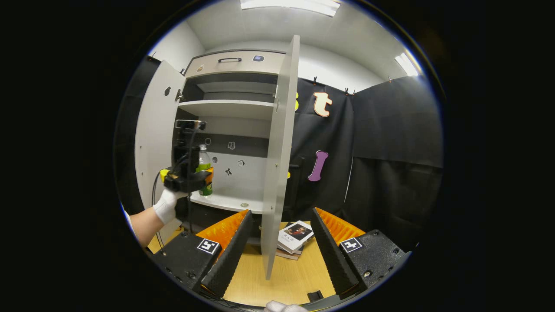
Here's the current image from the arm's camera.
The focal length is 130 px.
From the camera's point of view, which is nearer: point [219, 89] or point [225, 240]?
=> That's point [225, 240].
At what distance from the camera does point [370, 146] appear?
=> That's 85.9cm.
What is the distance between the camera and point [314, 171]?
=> Its depth is about 106.8cm.
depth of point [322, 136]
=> 101.2cm from the camera.
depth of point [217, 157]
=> About 67.8cm.
